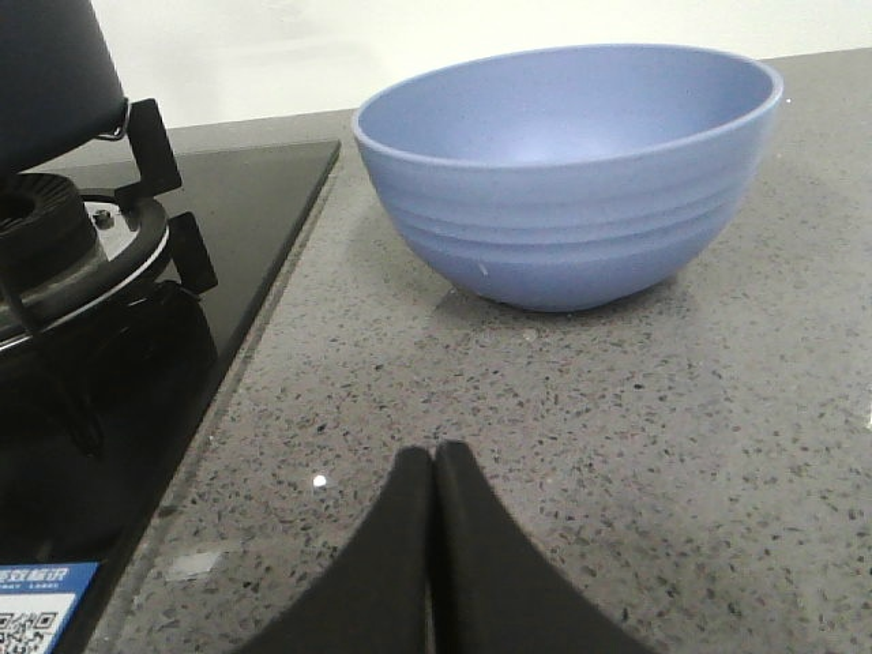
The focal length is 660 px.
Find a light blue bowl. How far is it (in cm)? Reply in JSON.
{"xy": [572, 179], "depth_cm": 18.2}
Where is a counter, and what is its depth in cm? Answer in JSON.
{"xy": [653, 450], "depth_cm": 18.8}
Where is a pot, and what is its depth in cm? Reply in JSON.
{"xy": [47, 70], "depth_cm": 27.3}
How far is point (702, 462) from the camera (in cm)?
18.2
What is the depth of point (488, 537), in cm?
8.3
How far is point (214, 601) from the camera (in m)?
0.16
